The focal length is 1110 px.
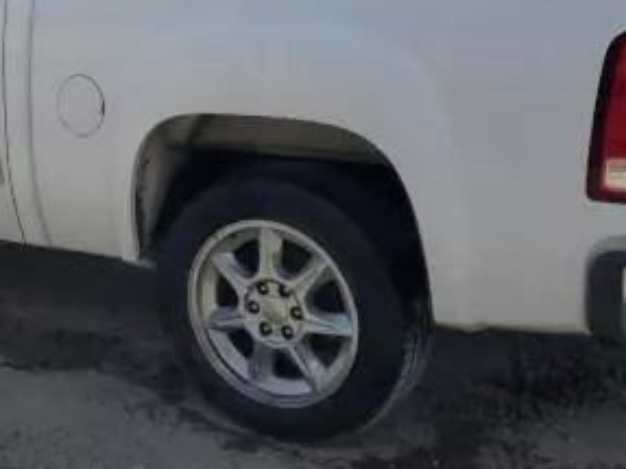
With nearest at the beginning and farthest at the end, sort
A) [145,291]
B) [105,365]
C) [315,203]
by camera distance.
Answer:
[315,203] → [105,365] → [145,291]

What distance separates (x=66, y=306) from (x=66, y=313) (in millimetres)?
77

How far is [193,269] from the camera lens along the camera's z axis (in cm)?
349

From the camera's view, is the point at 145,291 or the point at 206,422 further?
the point at 145,291

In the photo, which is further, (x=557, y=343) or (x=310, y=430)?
(x=557, y=343)

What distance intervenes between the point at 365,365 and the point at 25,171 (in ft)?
4.33

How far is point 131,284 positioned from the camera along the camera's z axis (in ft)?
16.3

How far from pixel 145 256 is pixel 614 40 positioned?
5.43 ft

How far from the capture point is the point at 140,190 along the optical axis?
3.55 metres

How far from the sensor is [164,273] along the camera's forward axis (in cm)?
353

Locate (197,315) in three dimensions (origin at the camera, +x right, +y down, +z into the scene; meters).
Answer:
(-0.37, 0.26, 3.56)

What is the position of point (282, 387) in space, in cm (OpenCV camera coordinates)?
(-10, 48, 356)

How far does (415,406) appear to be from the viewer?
12.5ft

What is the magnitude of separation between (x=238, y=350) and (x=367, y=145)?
86cm

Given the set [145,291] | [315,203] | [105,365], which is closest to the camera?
[315,203]

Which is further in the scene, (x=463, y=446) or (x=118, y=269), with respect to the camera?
(x=118, y=269)

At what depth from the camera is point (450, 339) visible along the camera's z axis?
4.44 m

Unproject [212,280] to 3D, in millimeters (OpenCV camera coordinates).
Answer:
(-320, 146, 3534)

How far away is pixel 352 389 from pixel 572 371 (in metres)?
1.10

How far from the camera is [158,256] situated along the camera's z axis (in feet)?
12.0

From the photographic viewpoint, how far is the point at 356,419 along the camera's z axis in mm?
3371

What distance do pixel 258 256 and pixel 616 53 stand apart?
126cm

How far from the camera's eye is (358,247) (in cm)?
320
